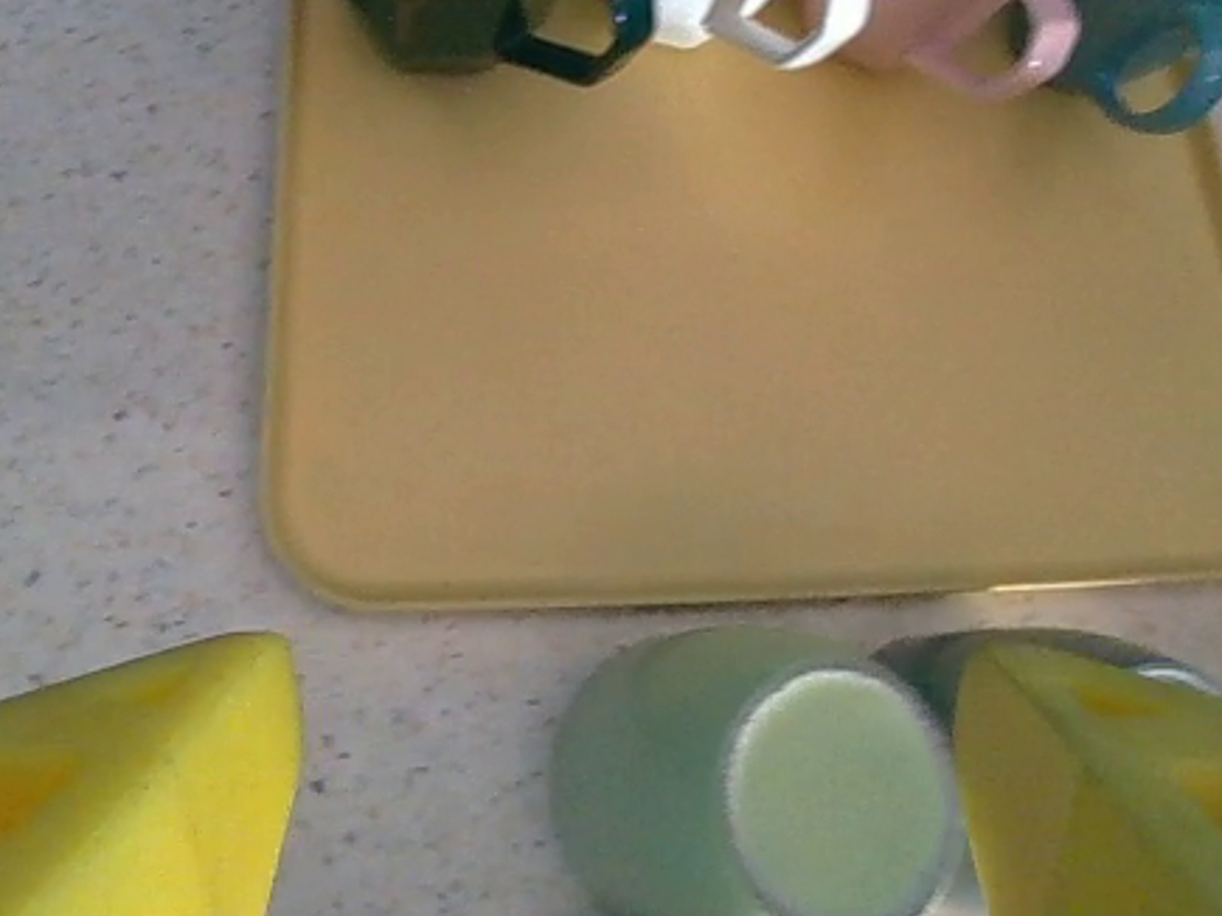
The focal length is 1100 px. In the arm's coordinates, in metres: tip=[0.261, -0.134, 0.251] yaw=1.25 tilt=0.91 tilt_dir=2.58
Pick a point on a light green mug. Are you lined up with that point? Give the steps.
Light green mug: at (757, 802)
Where the gripper would land if it went straight down: (374, 740)
Gap right in the image ≈ 0.071 m
Gap up in the image ≈ -0.012 m
Image right, in the arm's axes = (cos(yaw), sin(yaw)) = (cos(1.25), sin(1.25)) = (0.315, 0.949)
Image up, in the arm's axes = (-sin(yaw), cos(yaw)) = (-0.949, 0.315)
Move = gap right * image right + gap up * image up = 0.071 * (0.315, 0.949) + (-0.012) * (-0.949, 0.315) = (0.034, 0.064) m
Goal = tip + move = (0.261, -0.134) + (0.034, 0.064) = (0.295, -0.070) m
Distance to move = sqrt(0.034^2 + 0.064^2) = 0.072 m
Lined up (within 0.02 m)? 0.072 >= 0.02, so no
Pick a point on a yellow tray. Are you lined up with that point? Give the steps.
Yellow tray: at (706, 327)
Where the gripper would land if it went straight down: (374, 740)
Gap right in the image ≈ 0.099 m
Gap up in the image ≈ 0.134 m
Image right, in the arm's axes = (cos(yaw), sin(yaw)) = (cos(1.25), sin(1.25)) = (0.315, 0.949)
Image up, in the arm's axes = (-sin(yaw), cos(yaw)) = (-0.949, 0.315)
Move = gap right * image right + gap up * image up = 0.099 * (0.315, 0.949) + 0.134 * (-0.949, 0.315) = (-0.096, 0.136) m
Goal = tip + move = (0.261, -0.134) + (-0.096, 0.136) = (0.165, 0.002) m
Distance to move = sqrt((-0.096)^2 + 0.136^2) = 0.166 m
Lined up (within 0.02 m)? 0.166 >= 0.02, so no
